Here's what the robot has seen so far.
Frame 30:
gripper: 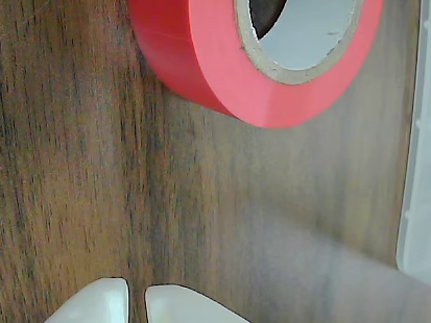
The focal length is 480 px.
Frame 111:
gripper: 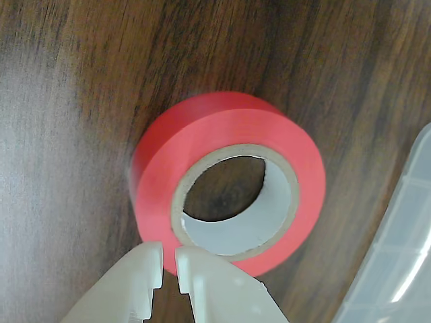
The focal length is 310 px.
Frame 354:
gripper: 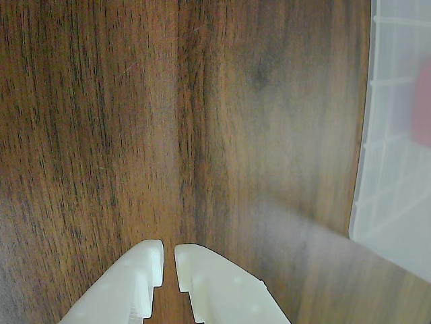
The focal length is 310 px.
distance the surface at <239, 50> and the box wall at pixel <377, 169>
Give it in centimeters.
roughly 18.7 centimetres
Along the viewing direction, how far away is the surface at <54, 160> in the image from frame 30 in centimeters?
Roughly 13.9 centimetres from the viewpoint.
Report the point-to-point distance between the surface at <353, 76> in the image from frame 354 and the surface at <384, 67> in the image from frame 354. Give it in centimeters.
I'd say 4.5 centimetres.
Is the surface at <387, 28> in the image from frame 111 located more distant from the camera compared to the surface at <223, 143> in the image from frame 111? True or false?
True
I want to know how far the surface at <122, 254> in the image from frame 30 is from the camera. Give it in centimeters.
Close to 16.5 centimetres.
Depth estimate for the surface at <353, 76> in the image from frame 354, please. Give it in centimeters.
Roughly 22.5 centimetres.
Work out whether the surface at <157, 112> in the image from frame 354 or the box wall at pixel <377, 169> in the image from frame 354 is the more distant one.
I think the box wall at pixel <377, 169> in the image from frame 354.
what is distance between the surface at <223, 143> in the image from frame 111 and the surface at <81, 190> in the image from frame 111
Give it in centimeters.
8.6 centimetres or so.
